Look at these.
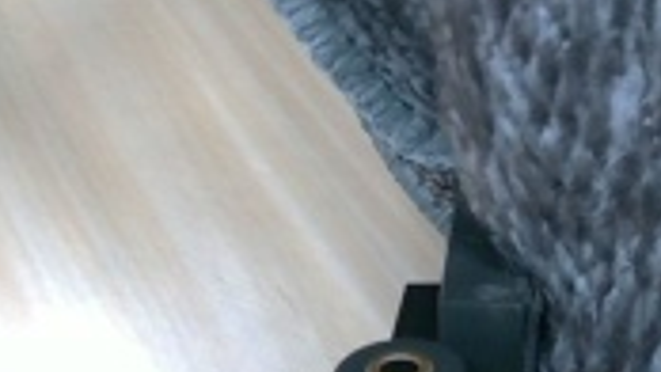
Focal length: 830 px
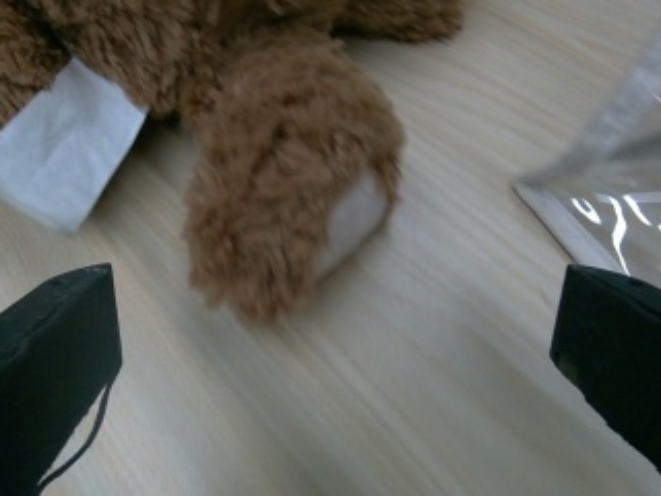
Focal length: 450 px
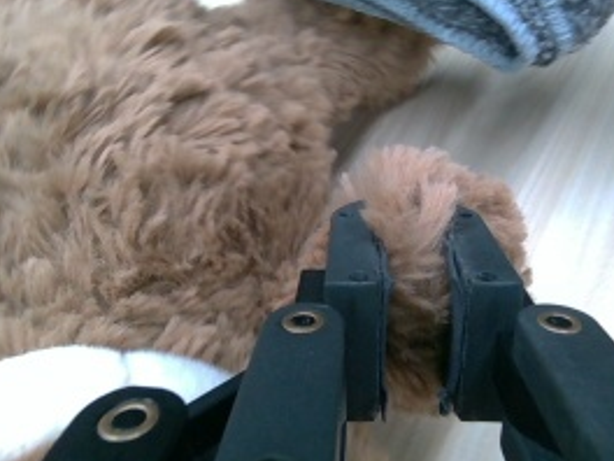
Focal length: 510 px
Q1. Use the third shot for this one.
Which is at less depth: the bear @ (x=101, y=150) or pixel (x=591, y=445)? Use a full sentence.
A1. Looking at the bear @ (x=101, y=150) and pixel (x=591, y=445), the camera sits closer to pixel (x=591, y=445).

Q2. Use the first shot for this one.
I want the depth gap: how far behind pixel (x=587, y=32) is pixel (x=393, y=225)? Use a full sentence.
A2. Taking pixel (x=587, y=32) as the reference, pixel (x=393, y=225) is farther away by 10.8 cm.

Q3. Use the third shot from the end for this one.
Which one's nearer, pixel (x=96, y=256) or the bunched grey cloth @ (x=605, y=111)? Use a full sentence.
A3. Comparing pixel (x=96, y=256) and the bunched grey cloth @ (x=605, y=111), the smaller distance from the camera belongs to the bunched grey cloth @ (x=605, y=111).

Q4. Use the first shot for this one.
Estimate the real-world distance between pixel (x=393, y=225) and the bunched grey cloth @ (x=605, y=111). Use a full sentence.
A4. Taking depth into account, pixel (x=393, y=225) and the bunched grey cloth @ (x=605, y=111) are 11.0 cm apart.

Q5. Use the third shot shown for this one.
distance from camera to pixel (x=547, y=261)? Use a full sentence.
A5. From the lens, pixel (x=547, y=261) is about 17.7 cm away.

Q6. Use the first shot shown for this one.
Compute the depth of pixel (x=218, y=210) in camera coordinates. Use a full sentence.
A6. The distance from the camera to pixel (x=218, y=210) comes out to 19.0 cm.

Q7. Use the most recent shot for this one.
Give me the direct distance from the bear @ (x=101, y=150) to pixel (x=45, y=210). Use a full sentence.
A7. The estimated distance from pixel (x=45, y=210) to the bear @ (x=101, y=150) is 2.1 cm.

